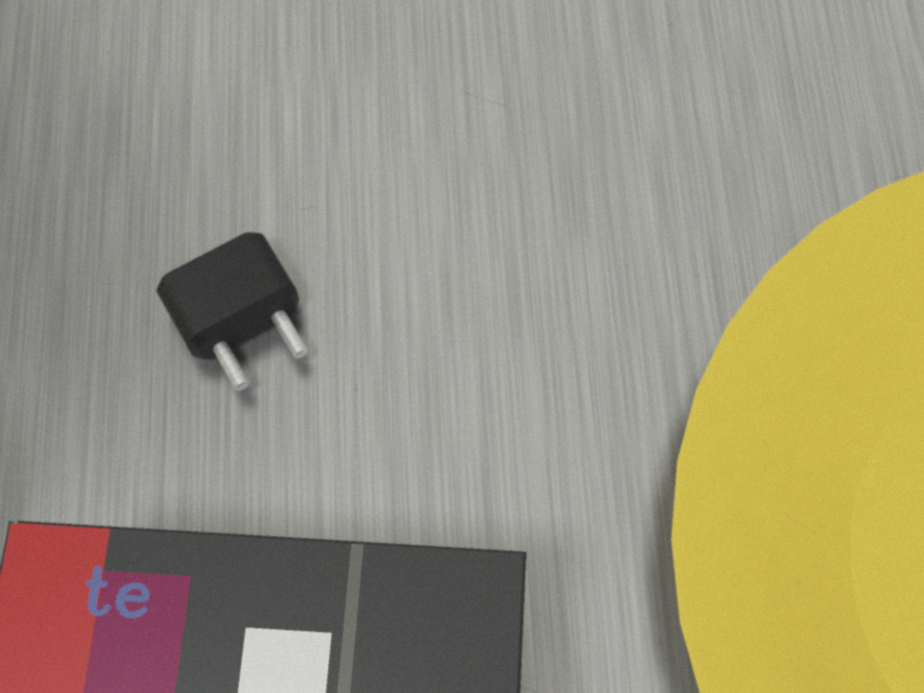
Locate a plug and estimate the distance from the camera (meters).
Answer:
[231, 300], 0.368 meters

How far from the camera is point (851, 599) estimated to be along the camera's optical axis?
35.0 cm

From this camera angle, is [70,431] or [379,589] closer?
[379,589]

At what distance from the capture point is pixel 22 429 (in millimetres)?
372

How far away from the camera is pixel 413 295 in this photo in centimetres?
38.8

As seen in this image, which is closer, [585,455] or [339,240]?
[585,455]

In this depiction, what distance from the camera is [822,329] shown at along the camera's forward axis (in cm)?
36.7

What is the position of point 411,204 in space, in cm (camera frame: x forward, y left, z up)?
(39.9, 1.6, 4.4)

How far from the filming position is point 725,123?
16.11 inches

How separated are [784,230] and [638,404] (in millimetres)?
74

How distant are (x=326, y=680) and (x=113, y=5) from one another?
25.2 centimetres

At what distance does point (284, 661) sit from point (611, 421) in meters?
0.133

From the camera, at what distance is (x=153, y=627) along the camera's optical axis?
0.924 feet

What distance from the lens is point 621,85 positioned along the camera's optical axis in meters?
0.414

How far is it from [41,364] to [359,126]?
122mm

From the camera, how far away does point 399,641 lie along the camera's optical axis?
28.0 cm

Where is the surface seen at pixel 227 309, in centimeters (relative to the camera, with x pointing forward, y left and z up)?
(36.7, 6.7, 1.1)

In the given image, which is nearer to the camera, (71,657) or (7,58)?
(71,657)
